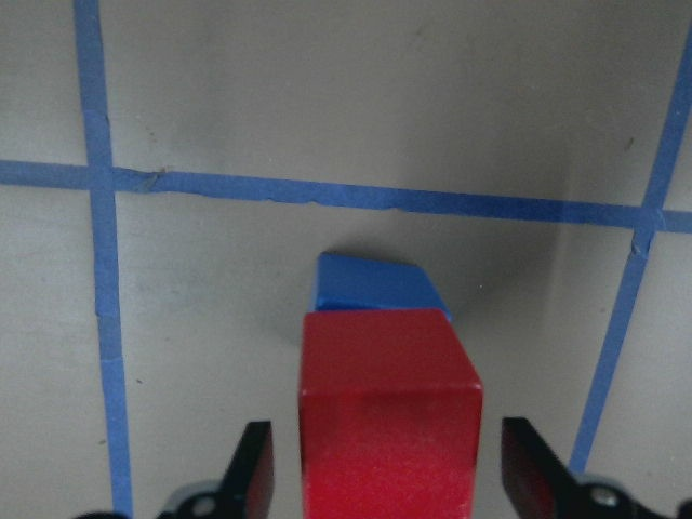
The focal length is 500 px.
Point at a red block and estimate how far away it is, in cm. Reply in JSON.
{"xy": [390, 402], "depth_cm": 12.4}
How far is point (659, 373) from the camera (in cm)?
25.3
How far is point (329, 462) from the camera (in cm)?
12.6
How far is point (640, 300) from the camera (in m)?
0.24
